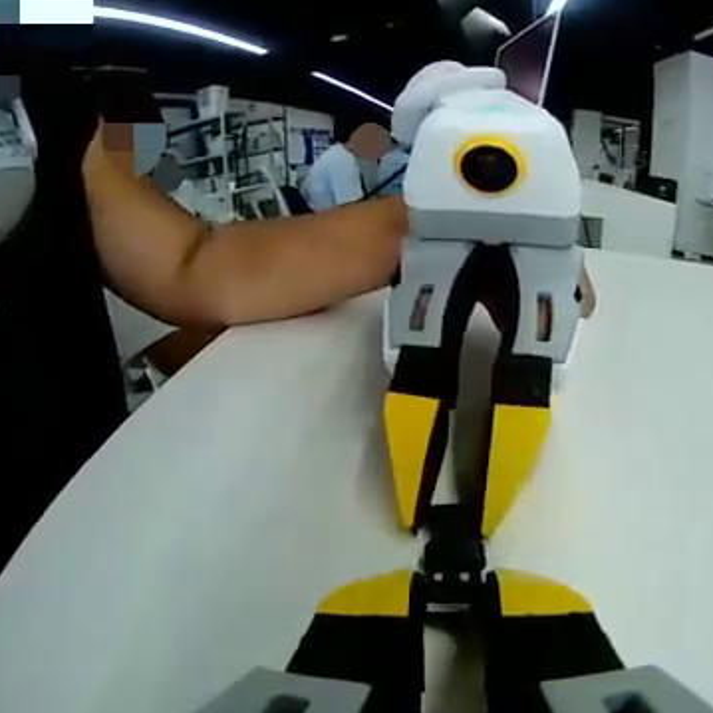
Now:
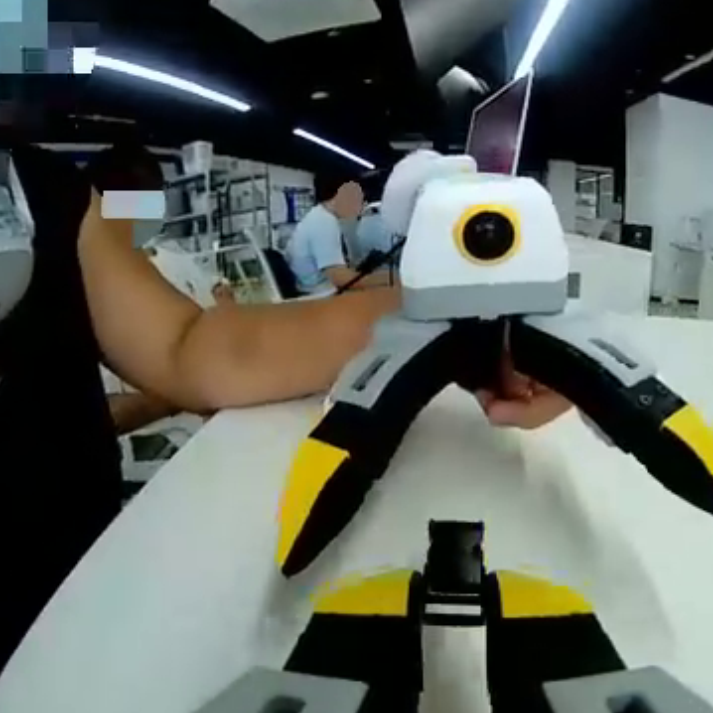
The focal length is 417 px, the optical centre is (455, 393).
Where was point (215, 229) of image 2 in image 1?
[231, 170]
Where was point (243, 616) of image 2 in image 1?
[233, 532]
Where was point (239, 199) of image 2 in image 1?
[256, 141]
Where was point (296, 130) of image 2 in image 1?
[315, 72]
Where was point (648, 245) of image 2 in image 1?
[672, 198]
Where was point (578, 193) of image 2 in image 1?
[603, 143]
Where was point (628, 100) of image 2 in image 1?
[657, 55]
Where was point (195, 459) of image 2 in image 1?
[198, 375]
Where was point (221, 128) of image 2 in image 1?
[237, 72]
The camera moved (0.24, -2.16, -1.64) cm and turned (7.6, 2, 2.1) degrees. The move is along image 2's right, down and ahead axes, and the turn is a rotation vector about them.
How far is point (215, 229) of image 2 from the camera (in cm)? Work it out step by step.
In image 1: (231, 170)
Lens distortion: too large to triangulate
Depth ~ 451.5 cm
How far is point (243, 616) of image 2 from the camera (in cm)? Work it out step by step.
In image 1: (233, 532)
Lens distortion: too large to triangulate
Depth ~ 15.1 cm
